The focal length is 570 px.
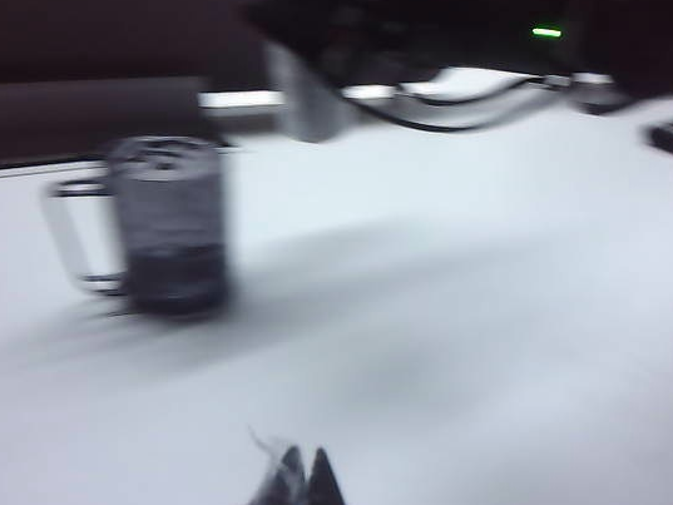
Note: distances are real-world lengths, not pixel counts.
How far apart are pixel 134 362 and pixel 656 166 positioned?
0.671 meters

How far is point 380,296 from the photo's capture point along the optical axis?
1.372 ft

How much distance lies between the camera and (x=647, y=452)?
1.015 feet

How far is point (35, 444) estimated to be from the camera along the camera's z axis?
0.287 m

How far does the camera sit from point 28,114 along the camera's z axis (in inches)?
23.68

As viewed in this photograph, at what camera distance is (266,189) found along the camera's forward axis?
0.560 meters

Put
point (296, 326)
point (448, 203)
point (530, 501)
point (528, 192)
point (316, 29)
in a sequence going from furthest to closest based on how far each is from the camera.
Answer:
point (528, 192), point (448, 203), point (296, 326), point (316, 29), point (530, 501)

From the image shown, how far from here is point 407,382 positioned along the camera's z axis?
343 mm

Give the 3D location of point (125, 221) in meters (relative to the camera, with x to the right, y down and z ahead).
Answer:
(-0.125, -0.019, 0.344)

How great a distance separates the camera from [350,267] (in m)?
0.450

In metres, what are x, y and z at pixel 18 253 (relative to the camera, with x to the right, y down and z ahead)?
(-0.233, 0.001, 0.429)

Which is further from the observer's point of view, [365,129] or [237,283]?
[365,129]

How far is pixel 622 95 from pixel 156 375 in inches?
12.48

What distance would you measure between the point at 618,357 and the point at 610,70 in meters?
0.187

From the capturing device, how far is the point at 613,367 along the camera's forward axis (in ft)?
1.211

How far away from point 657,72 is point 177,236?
0.292 metres

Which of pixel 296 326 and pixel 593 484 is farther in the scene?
pixel 296 326

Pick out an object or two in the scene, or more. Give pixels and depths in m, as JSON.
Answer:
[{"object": "can", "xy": [308, 97], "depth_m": 0.403}, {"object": "cup", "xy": [171, 223], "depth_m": 0.341}]
